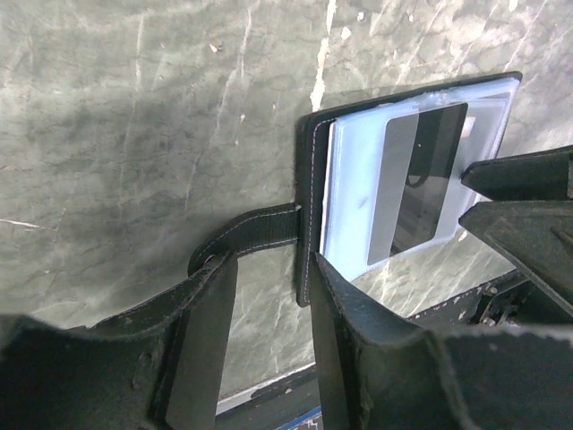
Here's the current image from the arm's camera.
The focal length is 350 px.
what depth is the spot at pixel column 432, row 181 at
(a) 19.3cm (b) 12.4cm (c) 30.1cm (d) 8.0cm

a

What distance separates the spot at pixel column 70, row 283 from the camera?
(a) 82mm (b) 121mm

b

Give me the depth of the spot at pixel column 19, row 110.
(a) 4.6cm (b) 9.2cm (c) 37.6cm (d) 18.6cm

b

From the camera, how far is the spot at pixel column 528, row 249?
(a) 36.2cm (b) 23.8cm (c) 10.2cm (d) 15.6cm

d

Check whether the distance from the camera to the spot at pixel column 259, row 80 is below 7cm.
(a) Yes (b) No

b

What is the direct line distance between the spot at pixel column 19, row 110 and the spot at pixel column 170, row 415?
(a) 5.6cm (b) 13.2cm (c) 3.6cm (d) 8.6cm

d

